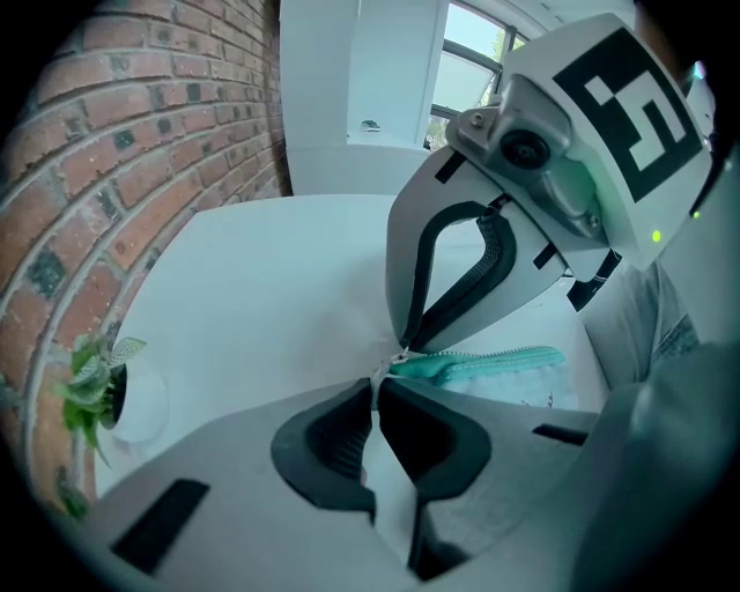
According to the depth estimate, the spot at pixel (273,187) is 24.0 inches from the camera.
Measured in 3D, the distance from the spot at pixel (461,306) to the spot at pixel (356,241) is 5.4 inches.
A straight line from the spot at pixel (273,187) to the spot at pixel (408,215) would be 30.7 inches long.
